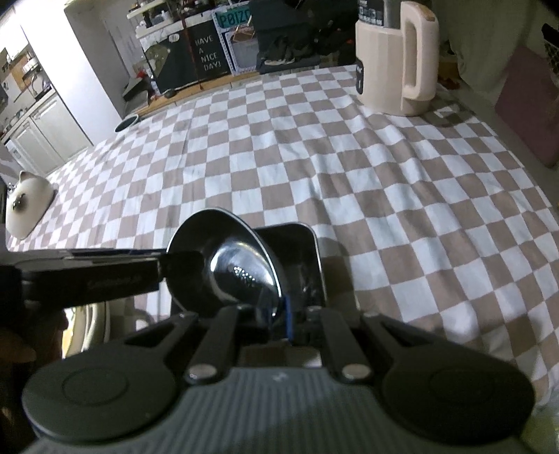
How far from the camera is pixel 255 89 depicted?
19.84 inches

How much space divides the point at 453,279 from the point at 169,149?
1.627ft

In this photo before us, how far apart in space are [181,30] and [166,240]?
1.897m

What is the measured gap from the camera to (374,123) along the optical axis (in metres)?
0.370

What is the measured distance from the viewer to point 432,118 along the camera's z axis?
349 millimetres

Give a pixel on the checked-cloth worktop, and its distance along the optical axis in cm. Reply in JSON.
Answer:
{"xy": [349, 167], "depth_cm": 32.8}

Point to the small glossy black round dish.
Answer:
(227, 265)

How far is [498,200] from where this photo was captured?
25.0 centimetres

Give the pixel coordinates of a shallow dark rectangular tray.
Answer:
[307,244]

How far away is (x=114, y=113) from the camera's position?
5.388 ft

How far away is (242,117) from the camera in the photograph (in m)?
0.450

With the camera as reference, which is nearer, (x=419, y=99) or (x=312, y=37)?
(x=419, y=99)

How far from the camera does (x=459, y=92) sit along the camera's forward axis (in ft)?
5.482

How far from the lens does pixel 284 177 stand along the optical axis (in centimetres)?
34.5

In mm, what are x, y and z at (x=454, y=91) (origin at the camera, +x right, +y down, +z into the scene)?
(1570, -1343, 1683)

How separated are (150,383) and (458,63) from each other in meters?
2.914

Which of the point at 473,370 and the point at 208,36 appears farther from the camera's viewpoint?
the point at 208,36

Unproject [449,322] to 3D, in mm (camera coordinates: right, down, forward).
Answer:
(154, 78, 193)

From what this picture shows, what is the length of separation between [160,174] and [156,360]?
1.383ft

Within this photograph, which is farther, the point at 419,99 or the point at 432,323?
the point at 419,99
